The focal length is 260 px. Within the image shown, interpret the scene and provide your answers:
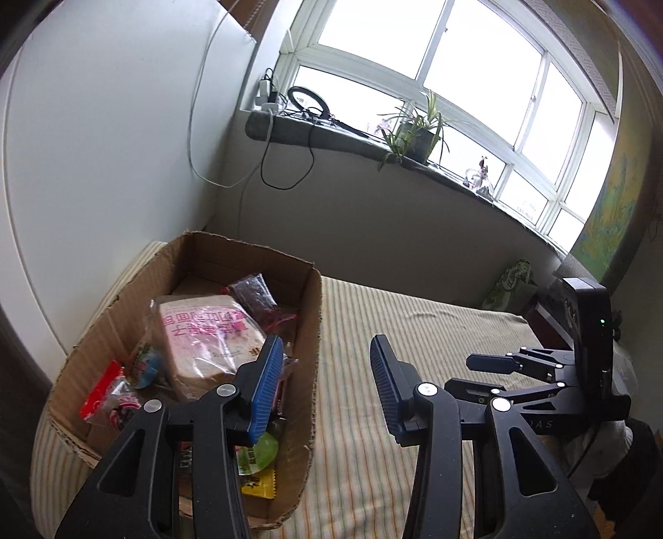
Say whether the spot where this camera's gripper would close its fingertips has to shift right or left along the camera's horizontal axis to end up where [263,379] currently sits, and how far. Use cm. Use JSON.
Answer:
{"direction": "left", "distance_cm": 2.3}

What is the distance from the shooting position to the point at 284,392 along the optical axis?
20.9cm

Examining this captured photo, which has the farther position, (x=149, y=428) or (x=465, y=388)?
(x=465, y=388)

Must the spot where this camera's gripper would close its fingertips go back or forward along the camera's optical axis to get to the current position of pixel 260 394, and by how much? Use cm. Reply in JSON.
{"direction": "back", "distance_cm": 5.3}

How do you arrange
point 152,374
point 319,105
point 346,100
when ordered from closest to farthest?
point 152,374, point 319,105, point 346,100

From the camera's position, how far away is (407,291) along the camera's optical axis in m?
0.911

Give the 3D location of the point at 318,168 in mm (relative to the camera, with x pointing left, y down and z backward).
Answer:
(21, -292, -652)

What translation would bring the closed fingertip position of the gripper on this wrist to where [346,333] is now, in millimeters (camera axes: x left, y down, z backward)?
(-24, 36, -177)

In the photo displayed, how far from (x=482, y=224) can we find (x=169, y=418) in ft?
3.180

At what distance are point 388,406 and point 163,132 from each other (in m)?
0.400

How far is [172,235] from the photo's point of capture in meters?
0.422

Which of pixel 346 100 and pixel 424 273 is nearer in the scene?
pixel 424 273

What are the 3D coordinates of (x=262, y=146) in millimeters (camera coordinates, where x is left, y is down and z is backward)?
(171, -342, -601)

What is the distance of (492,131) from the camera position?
122.8cm

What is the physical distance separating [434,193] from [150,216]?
29.13 inches

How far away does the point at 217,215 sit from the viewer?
2.276ft

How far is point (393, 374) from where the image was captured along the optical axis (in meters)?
0.084

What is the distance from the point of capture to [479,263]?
871 mm

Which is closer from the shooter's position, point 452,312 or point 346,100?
point 452,312

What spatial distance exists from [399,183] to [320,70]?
93.6cm

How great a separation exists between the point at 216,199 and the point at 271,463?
0.684 meters

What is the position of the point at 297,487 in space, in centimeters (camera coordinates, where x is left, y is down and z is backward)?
(1.7, 12.1, -10.8)

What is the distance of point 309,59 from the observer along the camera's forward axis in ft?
3.215

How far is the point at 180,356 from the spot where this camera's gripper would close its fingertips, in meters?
0.105

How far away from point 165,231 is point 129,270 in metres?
0.143

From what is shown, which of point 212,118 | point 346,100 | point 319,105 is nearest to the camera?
point 212,118

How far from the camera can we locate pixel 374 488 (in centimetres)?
15.7
